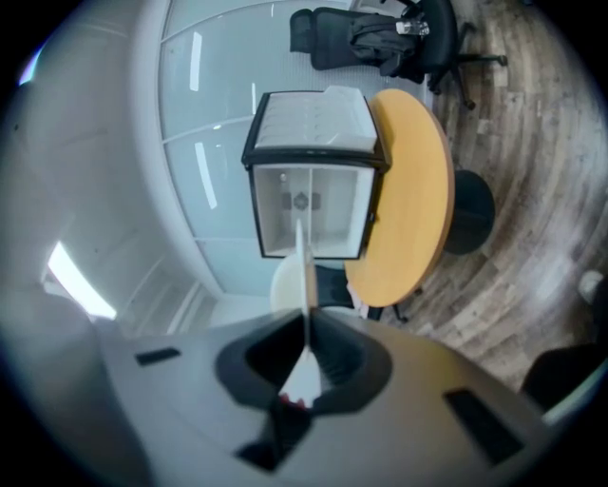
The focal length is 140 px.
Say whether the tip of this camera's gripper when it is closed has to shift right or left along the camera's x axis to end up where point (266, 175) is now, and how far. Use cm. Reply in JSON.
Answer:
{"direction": "left", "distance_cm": 14.7}

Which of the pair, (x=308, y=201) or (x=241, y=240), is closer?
(x=308, y=201)

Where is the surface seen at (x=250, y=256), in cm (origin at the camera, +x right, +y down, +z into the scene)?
(-62.6, 17.9, 154.9)

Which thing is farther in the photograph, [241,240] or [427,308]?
[241,240]

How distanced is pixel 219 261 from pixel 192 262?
0.505 metres

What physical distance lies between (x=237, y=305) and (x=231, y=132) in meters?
2.221

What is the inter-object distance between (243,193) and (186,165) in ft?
2.036

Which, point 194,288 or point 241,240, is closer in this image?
point 241,240

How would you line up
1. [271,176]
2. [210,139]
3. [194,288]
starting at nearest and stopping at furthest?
1. [271,176]
2. [210,139]
3. [194,288]

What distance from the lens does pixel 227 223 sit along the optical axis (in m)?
1.302

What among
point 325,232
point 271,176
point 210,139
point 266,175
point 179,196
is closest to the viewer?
point 266,175

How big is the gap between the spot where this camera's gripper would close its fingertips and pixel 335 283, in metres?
1.485

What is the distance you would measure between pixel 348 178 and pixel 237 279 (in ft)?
6.008

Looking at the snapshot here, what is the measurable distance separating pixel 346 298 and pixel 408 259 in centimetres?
127.3

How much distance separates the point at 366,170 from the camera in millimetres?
432

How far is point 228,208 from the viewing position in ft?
3.989

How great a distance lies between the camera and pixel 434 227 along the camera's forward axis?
23.6 centimetres

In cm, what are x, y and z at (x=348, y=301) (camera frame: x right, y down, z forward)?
(45.4, 64.9, 143.4)

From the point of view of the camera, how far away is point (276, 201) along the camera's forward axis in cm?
68.6

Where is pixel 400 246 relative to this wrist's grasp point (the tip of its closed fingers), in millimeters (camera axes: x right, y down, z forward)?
(273, -35, 253)

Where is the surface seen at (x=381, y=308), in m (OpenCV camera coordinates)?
(0.609, 0.549, 1.014)

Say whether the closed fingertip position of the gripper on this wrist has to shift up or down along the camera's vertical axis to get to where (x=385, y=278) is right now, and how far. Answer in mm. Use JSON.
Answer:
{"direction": "down", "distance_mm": 72}

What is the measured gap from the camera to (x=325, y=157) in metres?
0.377

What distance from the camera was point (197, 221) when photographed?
1303mm

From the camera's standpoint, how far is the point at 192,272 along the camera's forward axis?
1.799m

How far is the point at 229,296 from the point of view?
2.099 meters

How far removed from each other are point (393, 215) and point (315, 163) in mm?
285
